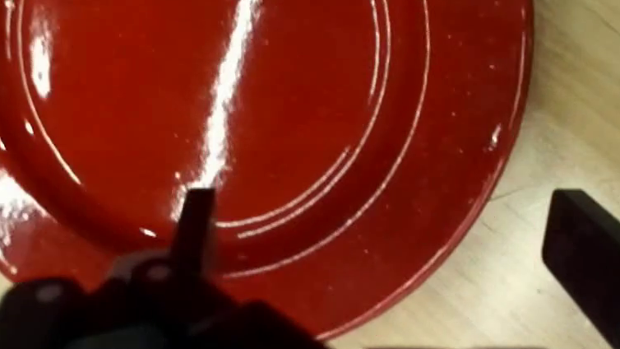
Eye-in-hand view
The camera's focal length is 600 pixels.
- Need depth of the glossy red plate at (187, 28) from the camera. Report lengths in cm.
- About 24.3 cm.
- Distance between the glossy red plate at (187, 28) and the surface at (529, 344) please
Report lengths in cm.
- About 18.9 cm.
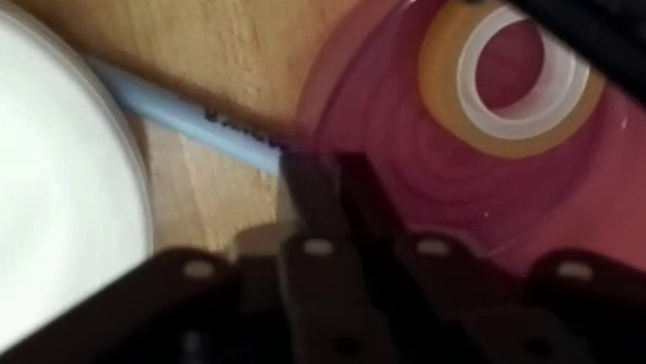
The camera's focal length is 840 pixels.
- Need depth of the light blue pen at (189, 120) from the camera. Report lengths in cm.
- About 22.8 cm.
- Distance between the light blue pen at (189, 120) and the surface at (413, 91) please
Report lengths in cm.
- About 6.1 cm.
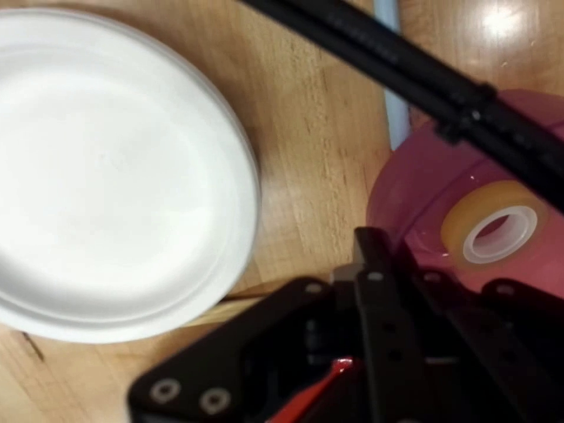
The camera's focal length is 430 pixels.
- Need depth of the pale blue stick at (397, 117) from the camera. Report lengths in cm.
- About 20.0 cm.
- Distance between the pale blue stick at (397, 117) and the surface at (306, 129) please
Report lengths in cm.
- About 4.3 cm.
